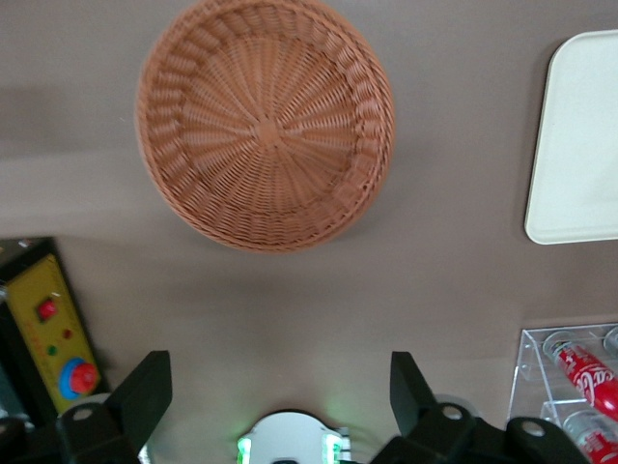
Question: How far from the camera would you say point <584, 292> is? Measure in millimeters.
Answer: 569

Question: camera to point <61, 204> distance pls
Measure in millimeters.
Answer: 514

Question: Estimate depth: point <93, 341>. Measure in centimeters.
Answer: 60.6

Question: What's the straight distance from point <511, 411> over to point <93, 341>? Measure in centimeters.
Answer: 72.9

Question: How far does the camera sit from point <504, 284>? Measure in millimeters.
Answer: 564

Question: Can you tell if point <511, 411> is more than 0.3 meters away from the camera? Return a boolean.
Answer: true

